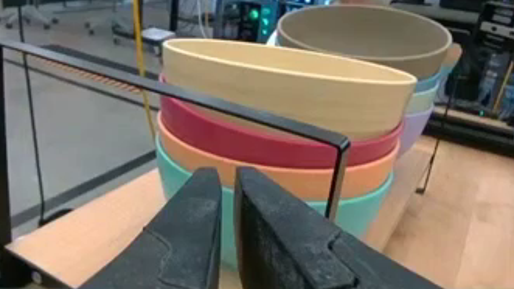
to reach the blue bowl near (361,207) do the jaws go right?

yes

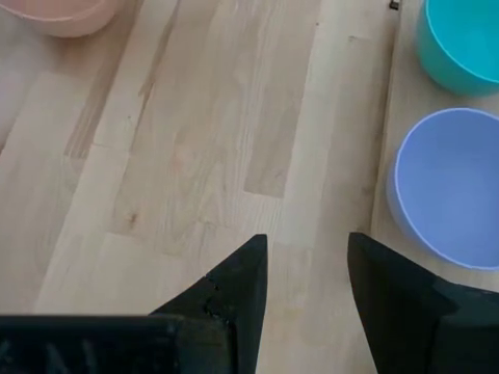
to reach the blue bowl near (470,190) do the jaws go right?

yes

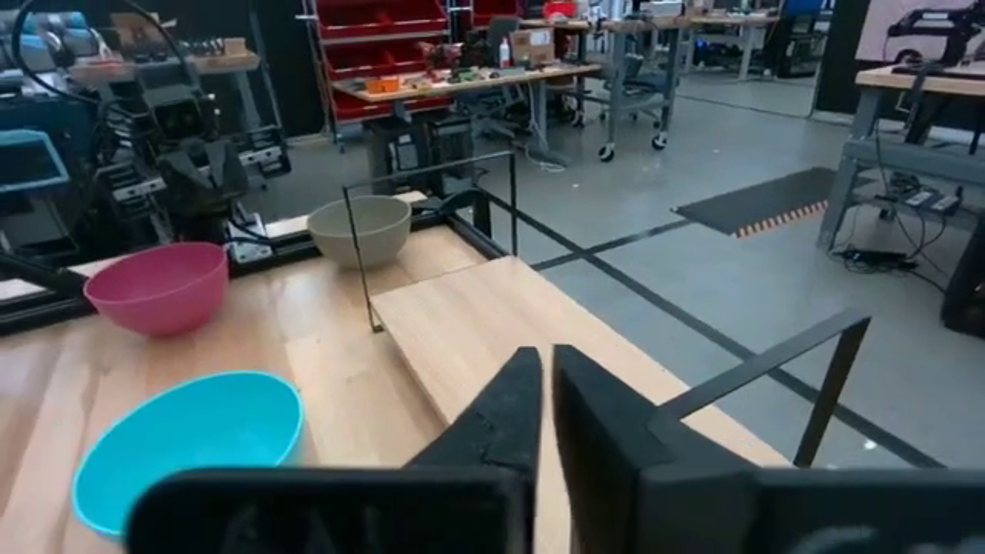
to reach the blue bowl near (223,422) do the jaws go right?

no

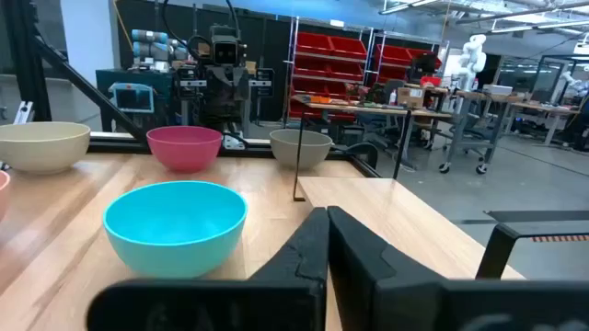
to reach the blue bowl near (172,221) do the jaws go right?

no

